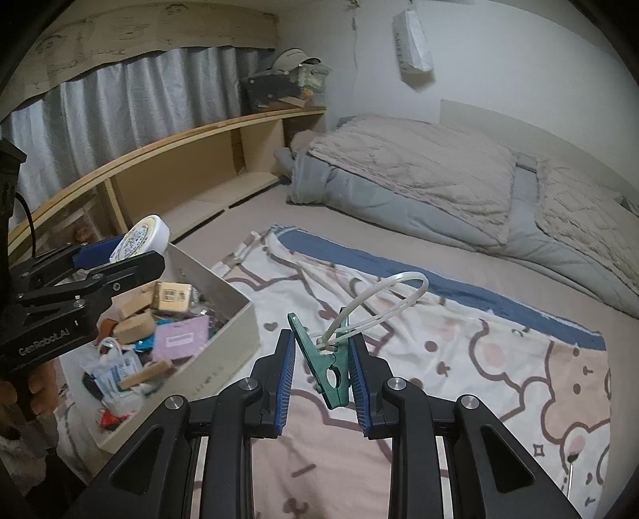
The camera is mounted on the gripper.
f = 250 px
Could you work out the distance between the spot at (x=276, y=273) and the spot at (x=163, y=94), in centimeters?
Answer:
85.2 cm
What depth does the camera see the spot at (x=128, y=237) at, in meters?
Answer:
0.141 m
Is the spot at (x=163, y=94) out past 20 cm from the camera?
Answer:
Yes
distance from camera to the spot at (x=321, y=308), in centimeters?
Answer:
45.5 cm
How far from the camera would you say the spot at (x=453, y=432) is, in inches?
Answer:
2.4 in
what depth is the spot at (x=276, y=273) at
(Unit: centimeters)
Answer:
53.0 cm
